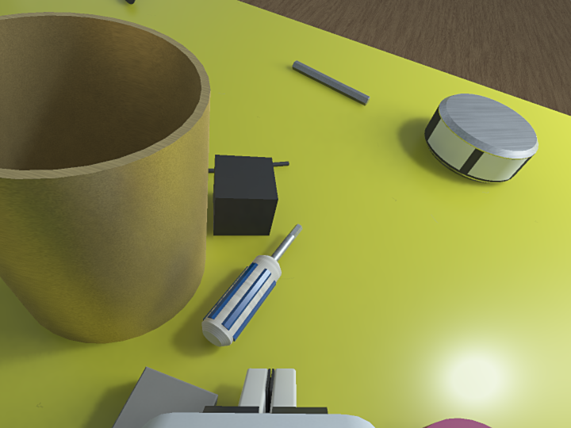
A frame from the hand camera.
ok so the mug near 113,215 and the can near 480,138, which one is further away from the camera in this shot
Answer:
The can.
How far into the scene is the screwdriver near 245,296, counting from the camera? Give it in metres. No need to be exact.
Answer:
0.18m.
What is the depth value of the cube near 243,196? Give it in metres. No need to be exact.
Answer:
0.20m.
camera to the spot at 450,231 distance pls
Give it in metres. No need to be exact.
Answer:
0.26m.
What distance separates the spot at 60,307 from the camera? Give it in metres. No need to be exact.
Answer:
0.14m.
